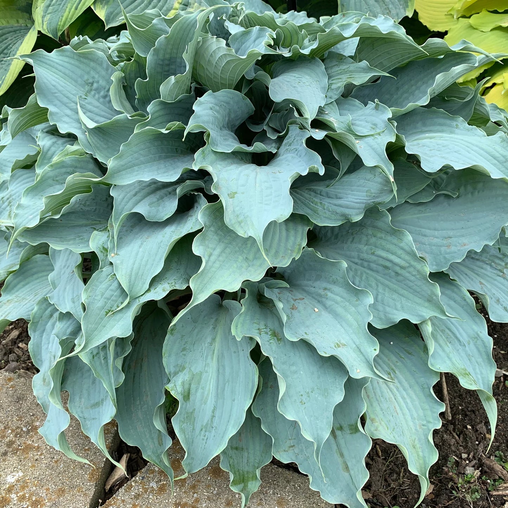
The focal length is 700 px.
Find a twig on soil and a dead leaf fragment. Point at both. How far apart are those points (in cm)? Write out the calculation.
Twig on soil: pixel (445, 397), depth ≈ 103.7 cm
Dead leaf fragment: pixel (117, 473), depth ≈ 95.2 cm
Offset across the image ≈ 48.0 cm
Depth offset = 103.7 - 95.2 = 8.5 cm
Distance = √(offset across the image² + depth offset²) = √(48.0² + 8.5²) = 48.7 cm
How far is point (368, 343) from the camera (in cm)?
73.3
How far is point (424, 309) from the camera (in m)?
0.767
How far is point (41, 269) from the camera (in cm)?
90.1
